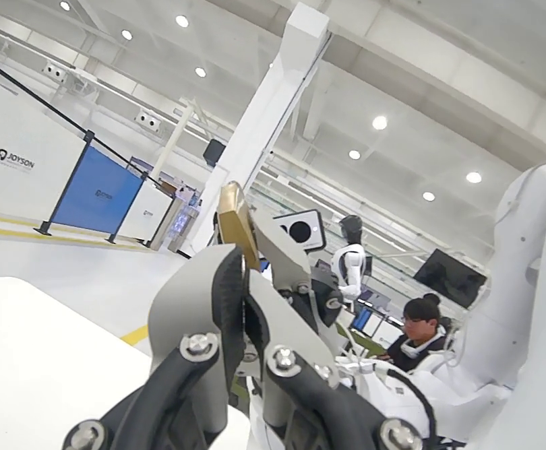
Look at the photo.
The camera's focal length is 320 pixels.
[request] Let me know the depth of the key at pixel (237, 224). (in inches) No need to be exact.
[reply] Approximately 5 inches.
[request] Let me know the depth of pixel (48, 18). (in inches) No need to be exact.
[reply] Approximately 230 inches.
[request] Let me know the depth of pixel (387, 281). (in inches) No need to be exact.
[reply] Approximately 236 inches.
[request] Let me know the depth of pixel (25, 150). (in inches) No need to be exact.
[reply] Approximately 103 inches.
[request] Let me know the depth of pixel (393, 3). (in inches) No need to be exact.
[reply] Approximately 141 inches.
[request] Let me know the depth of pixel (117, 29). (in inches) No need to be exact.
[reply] Approximately 230 inches.
